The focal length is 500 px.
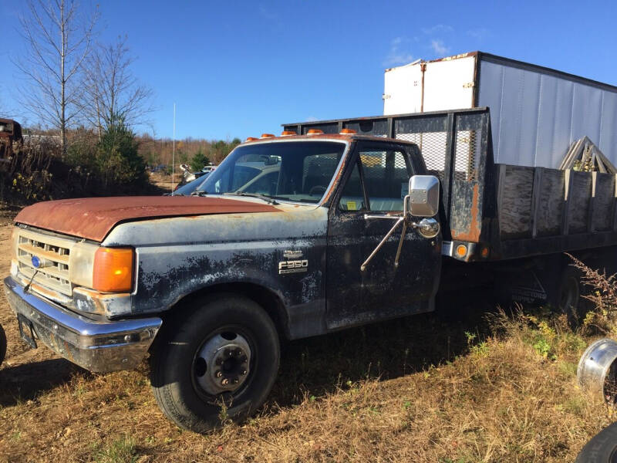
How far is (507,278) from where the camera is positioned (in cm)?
550

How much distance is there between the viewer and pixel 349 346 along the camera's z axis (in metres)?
4.64

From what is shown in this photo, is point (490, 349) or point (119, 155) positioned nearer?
point (490, 349)

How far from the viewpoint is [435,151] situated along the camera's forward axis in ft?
15.4

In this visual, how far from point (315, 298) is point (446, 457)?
4.18 ft

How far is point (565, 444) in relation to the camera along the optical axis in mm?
3102

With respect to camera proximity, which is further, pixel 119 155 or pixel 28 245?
pixel 119 155

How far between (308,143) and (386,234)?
1.01 meters

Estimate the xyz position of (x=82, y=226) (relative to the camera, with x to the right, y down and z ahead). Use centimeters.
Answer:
(-132, -3, 288)

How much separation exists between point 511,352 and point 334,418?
6.63 feet

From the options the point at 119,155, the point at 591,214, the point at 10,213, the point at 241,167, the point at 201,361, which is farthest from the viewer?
the point at 119,155

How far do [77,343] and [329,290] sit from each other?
5.40 ft

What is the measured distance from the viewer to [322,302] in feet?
11.5

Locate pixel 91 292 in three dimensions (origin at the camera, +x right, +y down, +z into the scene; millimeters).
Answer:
(-1193, 337, 2723)

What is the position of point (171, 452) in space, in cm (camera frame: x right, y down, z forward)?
(-80, 130, 291)

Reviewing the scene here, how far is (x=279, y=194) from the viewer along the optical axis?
13.0ft

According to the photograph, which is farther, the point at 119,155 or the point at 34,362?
the point at 119,155

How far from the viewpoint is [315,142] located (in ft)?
13.3

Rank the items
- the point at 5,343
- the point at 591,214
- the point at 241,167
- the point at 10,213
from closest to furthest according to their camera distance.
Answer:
the point at 5,343
the point at 241,167
the point at 591,214
the point at 10,213

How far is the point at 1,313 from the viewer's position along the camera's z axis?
5312 mm

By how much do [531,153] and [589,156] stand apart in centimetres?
151

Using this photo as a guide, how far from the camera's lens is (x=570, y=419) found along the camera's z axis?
331 cm

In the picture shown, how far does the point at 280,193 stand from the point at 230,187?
1.83 ft
